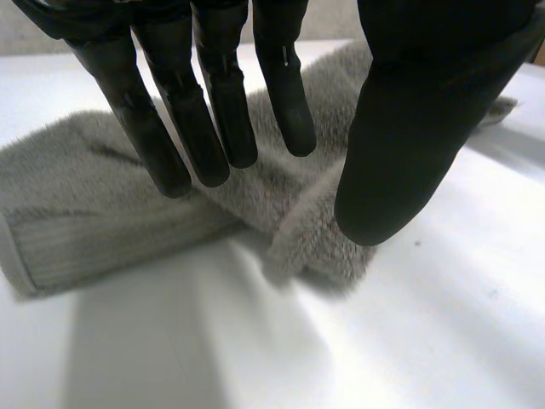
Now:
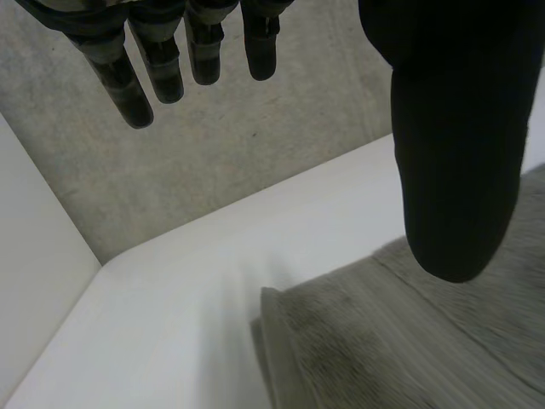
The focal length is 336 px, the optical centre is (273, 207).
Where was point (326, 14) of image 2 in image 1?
out of view
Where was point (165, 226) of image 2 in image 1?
out of view
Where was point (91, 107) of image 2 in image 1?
out of view
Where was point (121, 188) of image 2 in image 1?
out of view
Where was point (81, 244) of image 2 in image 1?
out of view
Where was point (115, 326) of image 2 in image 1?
out of view
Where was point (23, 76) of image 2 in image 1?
out of view
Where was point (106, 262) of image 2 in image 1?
out of view
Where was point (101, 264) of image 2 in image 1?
out of view
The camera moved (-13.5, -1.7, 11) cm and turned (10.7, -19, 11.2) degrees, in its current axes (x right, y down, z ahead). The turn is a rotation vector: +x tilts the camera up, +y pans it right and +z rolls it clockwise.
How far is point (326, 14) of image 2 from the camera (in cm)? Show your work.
Same point in image 1: out of view, so can't triangulate
Depth by eye ≈ 57.2 cm
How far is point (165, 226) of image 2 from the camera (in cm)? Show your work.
Same point in image 1: out of view, so can't triangulate
Depth by eye ≈ 62.8 cm
